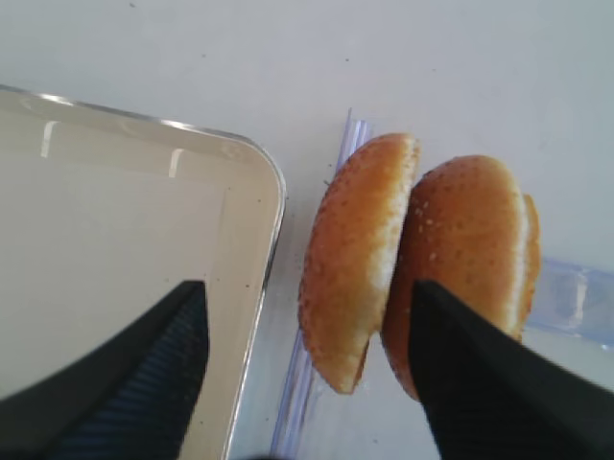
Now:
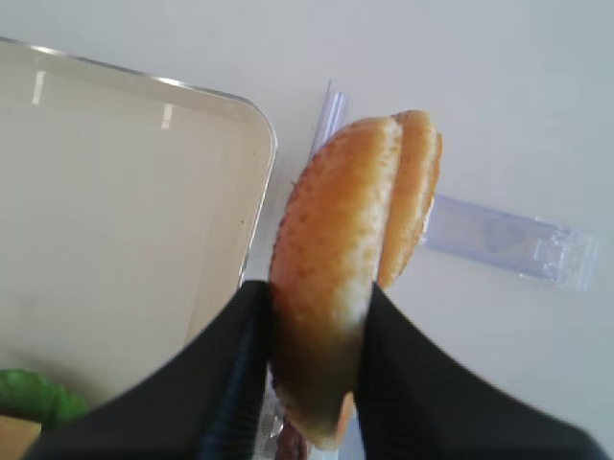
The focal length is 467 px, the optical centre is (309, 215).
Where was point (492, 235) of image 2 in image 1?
[562, 294]
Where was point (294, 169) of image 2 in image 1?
[308, 217]
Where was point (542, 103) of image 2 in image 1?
out of view
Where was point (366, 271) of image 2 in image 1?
moved
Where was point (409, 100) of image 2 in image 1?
[449, 127]
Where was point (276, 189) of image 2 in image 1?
[288, 242]
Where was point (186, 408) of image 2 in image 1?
on the gripper
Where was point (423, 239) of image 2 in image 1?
hidden
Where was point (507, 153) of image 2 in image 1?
[579, 191]
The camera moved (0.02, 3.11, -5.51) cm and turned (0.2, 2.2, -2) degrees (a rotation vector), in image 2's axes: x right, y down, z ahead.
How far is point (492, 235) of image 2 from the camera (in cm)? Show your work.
In image 1: (562, 294)
Lens distortion: small
With the camera's turn undone = (562, 294) rotated by (-0.2, -2.2, 2) degrees = (537, 302)
Disparity in y = 302 − 235 = 67 px
Pixels from centre = 302 − 215 = 87 px
Depth = (focal length × move down − pixels from centre × move ahead) / disparity = (467 × 3.11 − 87 × (-5.51)) / 67 = (1452.37 − (-479.37)) / 67 = 1931.74 / 67 = 28.8 cm
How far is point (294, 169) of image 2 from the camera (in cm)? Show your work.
In image 1: (308, 217)
Lens distortion: small
With the camera's turn undone = (308, 217) rotated by (-0.2, -2.2, 2) degrees = (290, 218)
Disparity in y = 218 − 169 = 49 px
Pixels from centre = 218 − 215 = 3 px
Depth = (focal length × move down − pixels from centre × move ahead) / disparity = (467 × 3.11 − 3 × (-5.51)) / 49 = (1452.37 − (-16.53)) / 49 = 1468.9 / 49 = 30.0 cm
